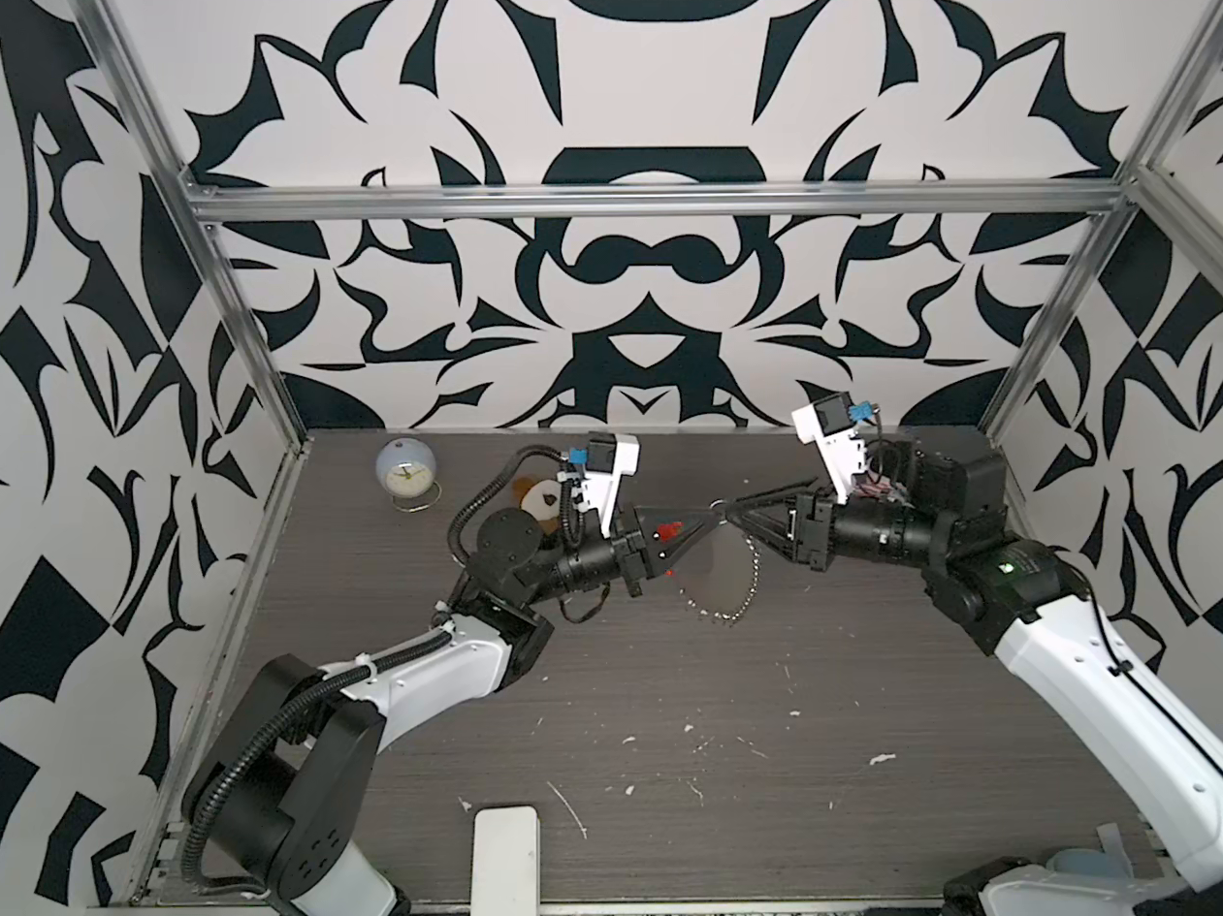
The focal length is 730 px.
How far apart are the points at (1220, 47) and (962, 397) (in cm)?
54.5
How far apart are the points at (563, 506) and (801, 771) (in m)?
0.472
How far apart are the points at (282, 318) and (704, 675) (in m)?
0.818
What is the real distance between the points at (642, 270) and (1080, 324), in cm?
64.4
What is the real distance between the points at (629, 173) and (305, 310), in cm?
52.4
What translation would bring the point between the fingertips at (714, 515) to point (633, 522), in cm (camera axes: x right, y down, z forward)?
-7.9, 0.7, -4.1
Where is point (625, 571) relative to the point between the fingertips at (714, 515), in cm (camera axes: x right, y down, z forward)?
-8.7, 5.1, -4.2
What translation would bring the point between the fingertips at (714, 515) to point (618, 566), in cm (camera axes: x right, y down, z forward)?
-9.3, 4.6, -4.5
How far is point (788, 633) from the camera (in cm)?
100.3
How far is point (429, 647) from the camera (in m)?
0.580
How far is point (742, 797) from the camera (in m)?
0.862
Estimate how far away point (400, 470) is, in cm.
109.6
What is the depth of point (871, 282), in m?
1.083
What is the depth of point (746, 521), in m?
0.675
